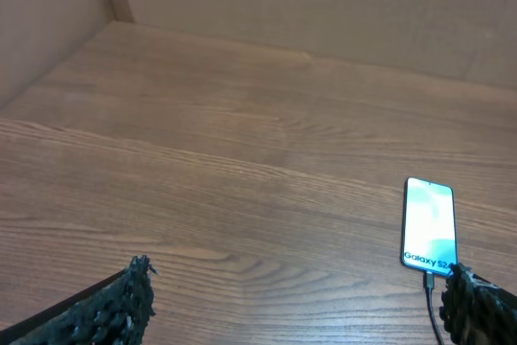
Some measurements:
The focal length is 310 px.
[request] Looking at the picture, what's the actual width of the phone at pixel (428, 224)? Tell me briefly.
[reply] About 80 millimetres across.
